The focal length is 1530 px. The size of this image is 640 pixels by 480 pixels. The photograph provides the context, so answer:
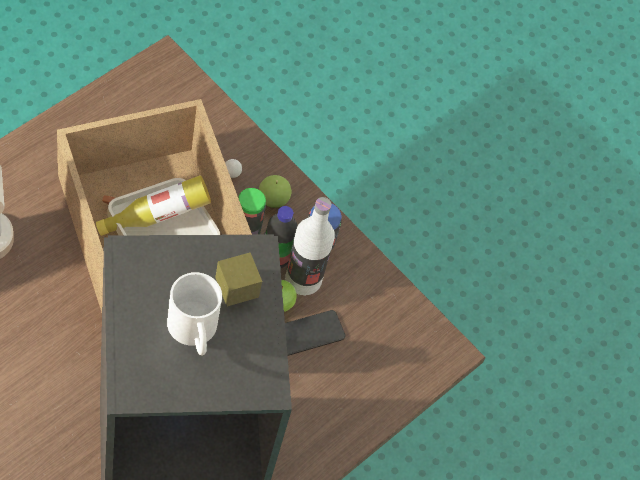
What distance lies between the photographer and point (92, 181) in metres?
3.197

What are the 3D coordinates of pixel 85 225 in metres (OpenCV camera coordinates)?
(-0.456, -0.028, 2.982)

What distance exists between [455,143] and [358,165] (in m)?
0.304

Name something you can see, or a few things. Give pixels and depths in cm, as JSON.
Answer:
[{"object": "mug", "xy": [194, 310], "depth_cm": 236.1}]

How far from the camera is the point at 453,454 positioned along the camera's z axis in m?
3.986

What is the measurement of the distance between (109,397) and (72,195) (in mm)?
866

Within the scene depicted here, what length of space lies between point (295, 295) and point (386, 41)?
171.5 cm

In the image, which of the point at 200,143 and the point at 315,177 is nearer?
the point at 200,143

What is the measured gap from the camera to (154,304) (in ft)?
7.748

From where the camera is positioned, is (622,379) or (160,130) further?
(622,379)

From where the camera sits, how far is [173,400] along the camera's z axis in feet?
7.504

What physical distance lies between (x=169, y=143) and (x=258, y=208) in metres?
0.290

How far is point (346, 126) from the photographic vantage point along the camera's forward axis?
4451 millimetres

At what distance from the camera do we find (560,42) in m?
4.712

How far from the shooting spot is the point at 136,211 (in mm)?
3068

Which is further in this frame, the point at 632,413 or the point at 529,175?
the point at 529,175

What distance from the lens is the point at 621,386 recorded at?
4.151 meters

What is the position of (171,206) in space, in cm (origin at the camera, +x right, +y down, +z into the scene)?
(-29.6, -6.7, 306.5)
